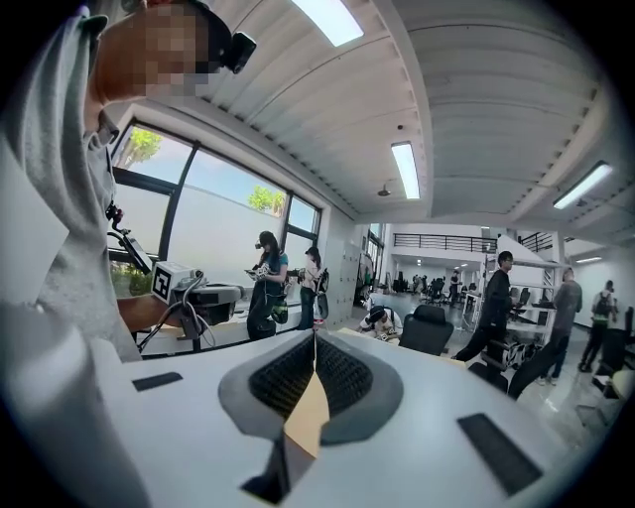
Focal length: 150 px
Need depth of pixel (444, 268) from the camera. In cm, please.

469.2 centimeters.

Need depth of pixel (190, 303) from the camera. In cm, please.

21.7 centimeters.

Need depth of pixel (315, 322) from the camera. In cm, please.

264.3 centimeters.

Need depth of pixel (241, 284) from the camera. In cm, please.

214.9 centimeters.

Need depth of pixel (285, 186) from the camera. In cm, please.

244.7 centimeters.

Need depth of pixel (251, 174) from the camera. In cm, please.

201.7 centimeters.

